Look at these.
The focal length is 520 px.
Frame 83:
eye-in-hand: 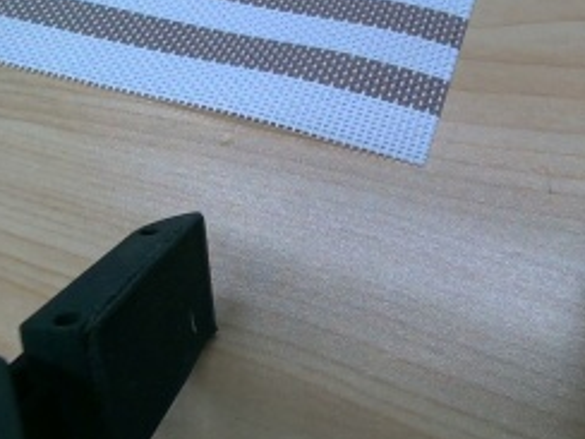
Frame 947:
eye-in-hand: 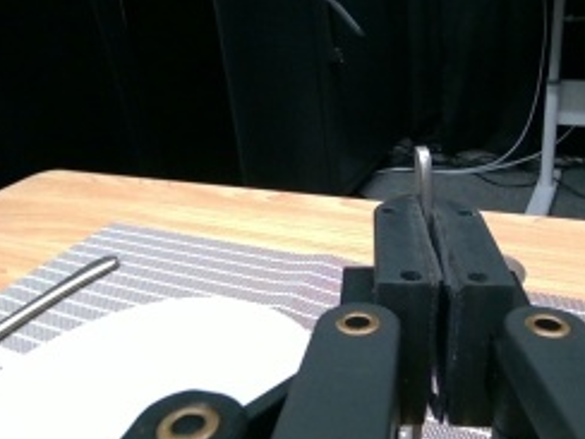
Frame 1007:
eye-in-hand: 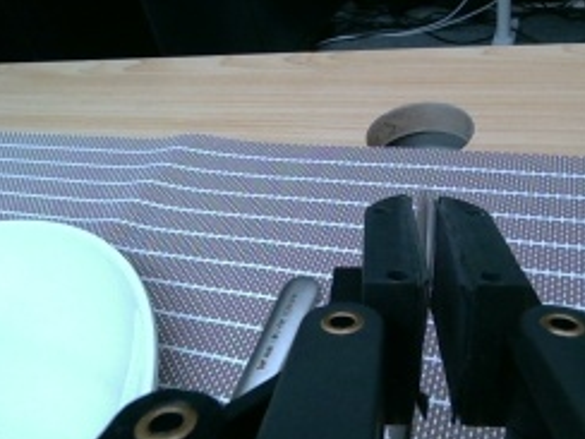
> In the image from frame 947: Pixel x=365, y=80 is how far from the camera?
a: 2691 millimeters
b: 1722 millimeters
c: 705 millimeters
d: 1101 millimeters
b
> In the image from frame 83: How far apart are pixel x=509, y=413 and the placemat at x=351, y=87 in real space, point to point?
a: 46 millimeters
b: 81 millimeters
b
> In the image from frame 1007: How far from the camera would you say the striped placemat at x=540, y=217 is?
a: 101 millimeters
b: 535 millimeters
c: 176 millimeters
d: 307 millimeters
c
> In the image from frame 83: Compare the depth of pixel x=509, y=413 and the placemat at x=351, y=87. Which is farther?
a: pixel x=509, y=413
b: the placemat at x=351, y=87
b
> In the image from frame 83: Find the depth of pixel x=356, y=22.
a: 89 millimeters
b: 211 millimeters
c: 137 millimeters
c
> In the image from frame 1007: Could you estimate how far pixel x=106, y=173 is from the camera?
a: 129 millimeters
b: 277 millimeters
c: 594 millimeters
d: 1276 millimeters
b
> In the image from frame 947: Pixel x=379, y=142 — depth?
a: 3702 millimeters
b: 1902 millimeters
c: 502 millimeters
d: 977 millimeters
b
